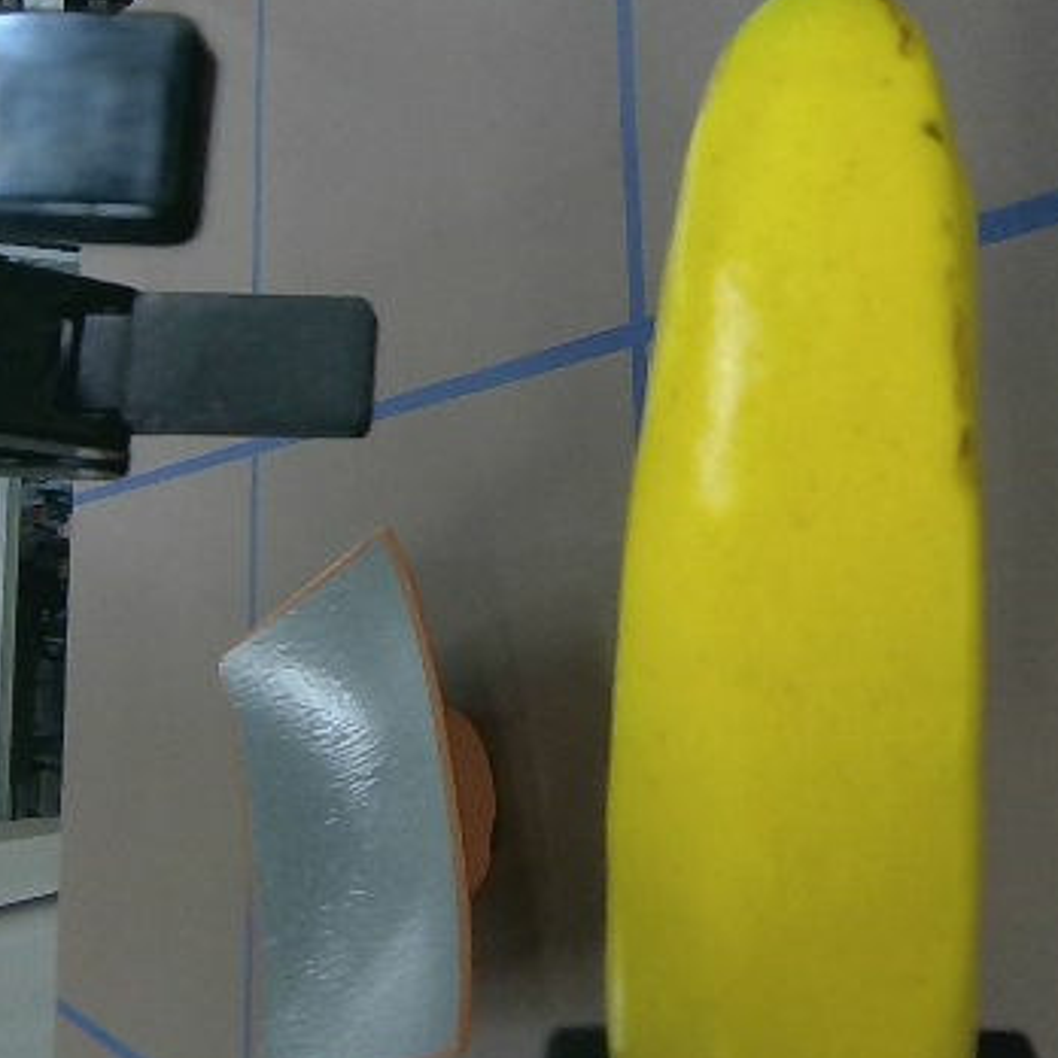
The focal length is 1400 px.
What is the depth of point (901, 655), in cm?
11.4
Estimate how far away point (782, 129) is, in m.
0.13
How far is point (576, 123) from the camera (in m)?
0.61
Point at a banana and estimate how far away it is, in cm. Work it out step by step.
Pixel: (798, 703)
Opposite edges: (629, 521), (979, 527)
Size in pixels = sqrt((979 - 629)^2 + (527 - 521)^2) = 350 px
Physical size: about 3.1 cm
Depth = focal length * physical size / size in pixels = 1400 * 3.1 / 350 = 12.4 cm
